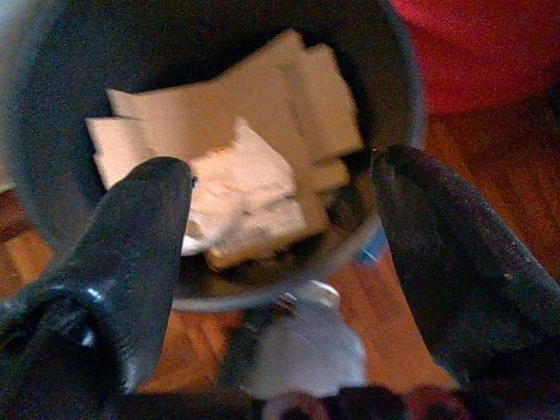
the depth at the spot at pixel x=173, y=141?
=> About 34.9 cm.
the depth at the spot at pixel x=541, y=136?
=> About 47.7 cm.
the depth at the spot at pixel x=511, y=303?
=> About 5.4 cm.
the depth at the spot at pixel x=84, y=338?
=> About 5.6 cm.
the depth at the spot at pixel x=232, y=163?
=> About 35.6 cm.
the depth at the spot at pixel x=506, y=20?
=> About 26.4 cm.
